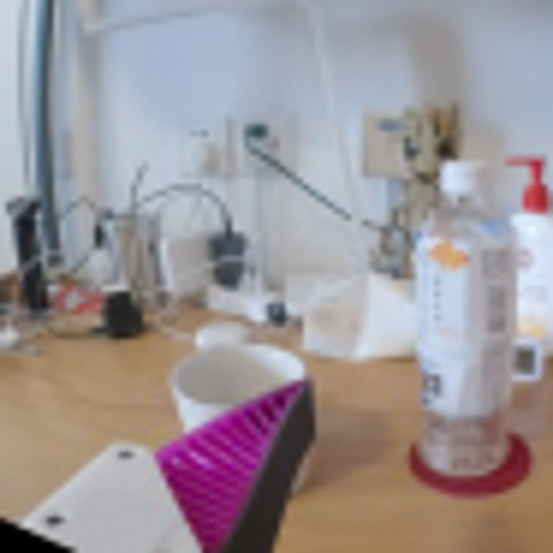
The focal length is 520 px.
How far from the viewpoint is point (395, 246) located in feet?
2.030

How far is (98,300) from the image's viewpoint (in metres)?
0.717

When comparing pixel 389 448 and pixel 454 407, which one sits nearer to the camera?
pixel 454 407

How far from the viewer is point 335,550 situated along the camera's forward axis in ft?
0.920

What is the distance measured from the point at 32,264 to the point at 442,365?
1.836 feet

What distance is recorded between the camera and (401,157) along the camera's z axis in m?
0.599

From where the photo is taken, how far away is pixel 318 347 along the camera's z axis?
525 millimetres

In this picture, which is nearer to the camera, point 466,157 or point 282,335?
point 282,335

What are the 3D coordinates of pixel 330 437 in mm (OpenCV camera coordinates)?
(36, 127, 398)

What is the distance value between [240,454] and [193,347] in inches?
18.73

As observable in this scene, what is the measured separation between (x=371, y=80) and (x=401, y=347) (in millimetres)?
364

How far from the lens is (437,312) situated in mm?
293

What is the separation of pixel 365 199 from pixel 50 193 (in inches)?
20.43

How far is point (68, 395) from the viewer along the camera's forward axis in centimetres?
47.6

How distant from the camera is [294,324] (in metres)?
0.621

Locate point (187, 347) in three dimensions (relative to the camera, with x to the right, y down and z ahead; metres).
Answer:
(-0.104, 0.082, 0.583)

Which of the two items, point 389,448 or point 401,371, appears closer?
point 389,448

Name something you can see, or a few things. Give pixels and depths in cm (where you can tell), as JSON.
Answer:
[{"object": "red cap", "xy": [538, 199], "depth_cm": 43.4}, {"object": "clear plastic water bottle", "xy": [466, 306]}, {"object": "wooden desk", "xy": [389, 544], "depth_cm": 27.8}, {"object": "white cup", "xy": [228, 383], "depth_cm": 38.1}, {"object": "round red coaster", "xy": [472, 478], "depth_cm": 32.0}, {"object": "lamp", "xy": [318, 62], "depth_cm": 66.3}]
